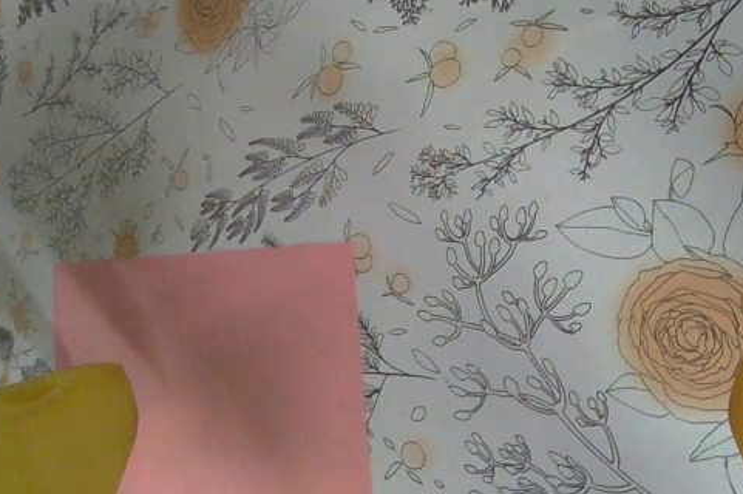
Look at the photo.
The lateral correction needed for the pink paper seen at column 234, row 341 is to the left.
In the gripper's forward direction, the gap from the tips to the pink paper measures 12 cm.
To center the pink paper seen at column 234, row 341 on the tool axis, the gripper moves 8 cm to the left and 9 cm down.
